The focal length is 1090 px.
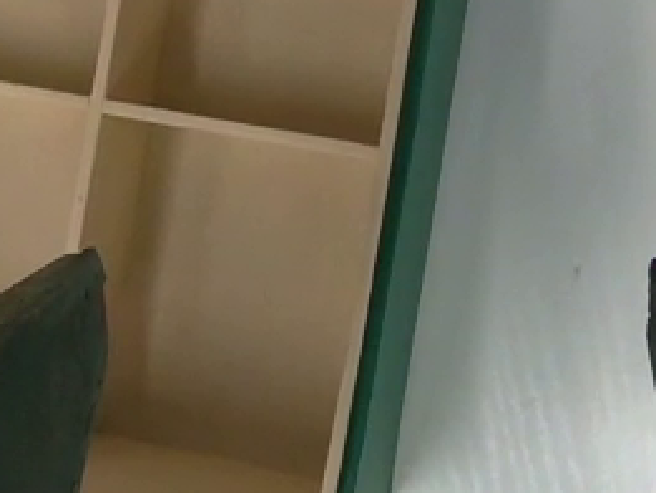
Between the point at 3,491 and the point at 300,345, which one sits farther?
the point at 300,345

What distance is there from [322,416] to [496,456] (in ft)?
0.14

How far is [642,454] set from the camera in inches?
10.09

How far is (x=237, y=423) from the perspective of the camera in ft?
0.90

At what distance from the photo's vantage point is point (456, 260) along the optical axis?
26.4 centimetres

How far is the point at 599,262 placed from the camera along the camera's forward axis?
25.6 cm

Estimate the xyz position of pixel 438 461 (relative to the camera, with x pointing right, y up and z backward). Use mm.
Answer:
(27, -51, -267)

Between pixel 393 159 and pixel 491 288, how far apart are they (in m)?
0.07

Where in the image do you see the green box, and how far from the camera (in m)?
[423,124], 0.218 m

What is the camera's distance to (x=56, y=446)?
12.9 centimetres

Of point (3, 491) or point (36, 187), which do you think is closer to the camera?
point (3, 491)

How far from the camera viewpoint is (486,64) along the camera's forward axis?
0.26m

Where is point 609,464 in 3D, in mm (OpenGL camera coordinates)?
(67, -51, -258)

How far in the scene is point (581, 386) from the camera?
25.9 centimetres

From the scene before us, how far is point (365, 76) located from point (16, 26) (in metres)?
0.09

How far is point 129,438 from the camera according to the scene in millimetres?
276

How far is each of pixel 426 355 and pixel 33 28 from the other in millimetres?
130
